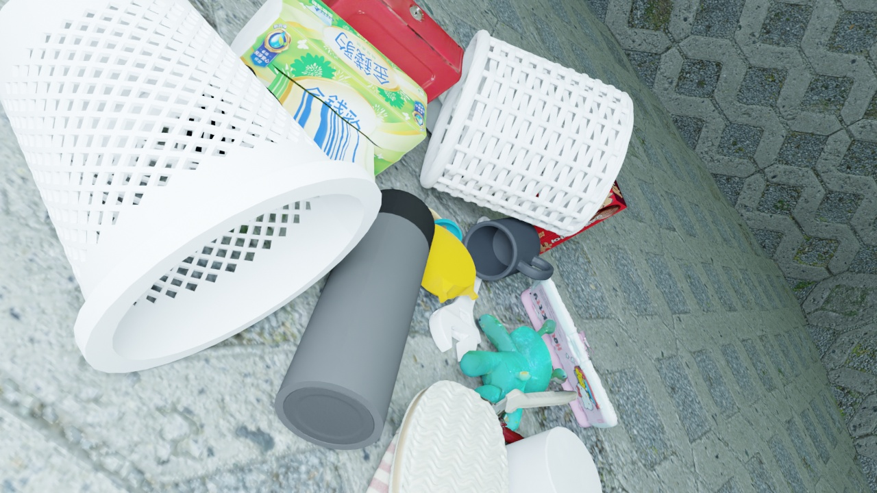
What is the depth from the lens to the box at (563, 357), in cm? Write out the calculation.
Edge pixels: (536, 282), (604, 427)
True size across the view ≈ 20.9 cm
Size in the image = √((604 - 536)² + (427 - 282)²) = 160 px
Focal length ≈ 630 px
Depth = focal length · true size / size in the image = 630 · 20.9 / 160 = 82.3 cm
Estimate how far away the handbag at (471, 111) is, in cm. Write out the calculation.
Edge pixels: (475, 49), (432, 186)
True size across the view ≈ 19.5 cm
Size in the image = √((475 - 432)² + (186 - 49)²) = 144 px
Depth = focal length · true size / size in the image = 630 · 19.5 / 144 = 85.3 cm
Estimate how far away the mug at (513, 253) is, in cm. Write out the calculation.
Edge pixels: (464, 244), (540, 244)
True size across the view ≈ 9.3 cm
Size in the image = 540 - 464 = 76 px
Depth = focal length · true size / size in the image = 630 · 9.3 / 76 = 77.1 cm
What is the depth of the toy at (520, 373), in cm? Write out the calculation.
Edge pixels: (515, 328), (515, 430)
True size across the view ≈ 11.2 cm
Size in the image = 430 - 328 = 102 px
Depth = focal length · true size / size in the image = 630 · 11.2 / 102 = 69.2 cm
